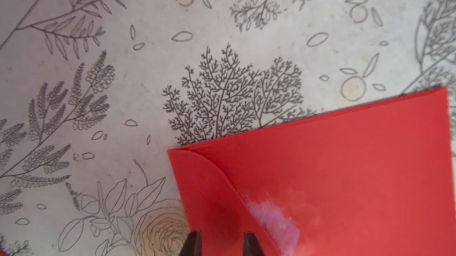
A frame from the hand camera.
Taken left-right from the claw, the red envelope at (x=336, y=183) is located 45mm right.
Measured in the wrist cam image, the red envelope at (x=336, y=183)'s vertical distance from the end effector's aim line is 15mm up.
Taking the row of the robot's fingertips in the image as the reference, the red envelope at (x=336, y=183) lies above it.
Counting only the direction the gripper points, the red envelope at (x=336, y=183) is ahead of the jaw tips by 14mm.
